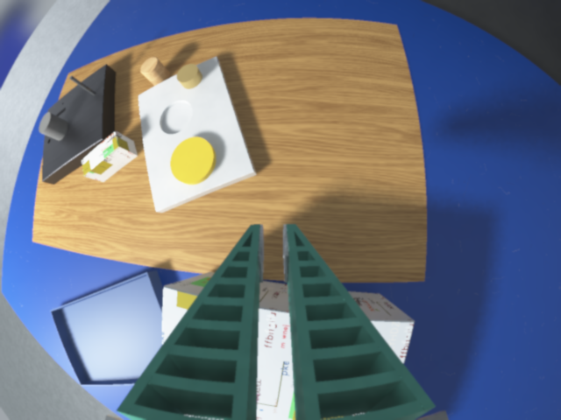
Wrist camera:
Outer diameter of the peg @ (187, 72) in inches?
1.1
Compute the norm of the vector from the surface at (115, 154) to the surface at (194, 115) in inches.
4.1
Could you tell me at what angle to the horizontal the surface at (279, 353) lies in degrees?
0
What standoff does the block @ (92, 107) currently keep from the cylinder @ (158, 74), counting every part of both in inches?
2.8
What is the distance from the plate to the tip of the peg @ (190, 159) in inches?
0.3
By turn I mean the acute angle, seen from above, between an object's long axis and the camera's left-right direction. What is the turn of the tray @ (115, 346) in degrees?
22
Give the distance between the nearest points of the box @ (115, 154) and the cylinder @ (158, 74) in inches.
3.2
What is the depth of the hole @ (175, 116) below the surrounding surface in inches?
0.2
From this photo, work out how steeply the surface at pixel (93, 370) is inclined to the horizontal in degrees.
0
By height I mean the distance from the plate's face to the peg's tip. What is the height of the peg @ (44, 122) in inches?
1.5
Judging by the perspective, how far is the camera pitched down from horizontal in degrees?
81
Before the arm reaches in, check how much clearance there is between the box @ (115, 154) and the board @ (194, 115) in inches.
0.7
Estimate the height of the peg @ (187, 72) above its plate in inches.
0.6
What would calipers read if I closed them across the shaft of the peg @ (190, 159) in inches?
1.9
